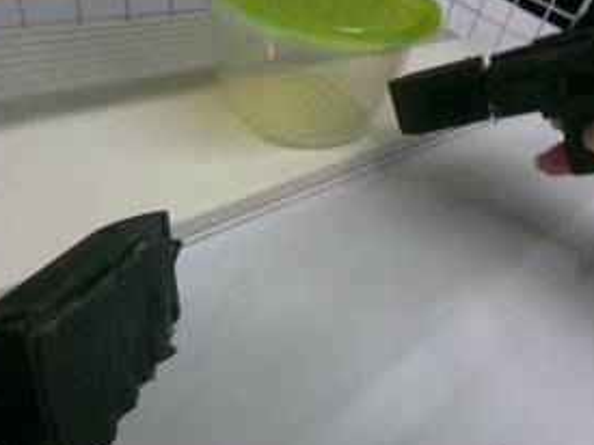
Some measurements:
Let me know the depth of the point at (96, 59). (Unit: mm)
245 millimeters.
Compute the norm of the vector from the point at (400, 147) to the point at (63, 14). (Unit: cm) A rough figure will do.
20 centimeters.
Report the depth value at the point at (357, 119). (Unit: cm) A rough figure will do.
22 centimeters.
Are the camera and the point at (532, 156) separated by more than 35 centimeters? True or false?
False.
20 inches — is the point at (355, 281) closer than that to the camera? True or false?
True.
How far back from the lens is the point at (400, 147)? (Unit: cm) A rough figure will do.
25 centimeters.
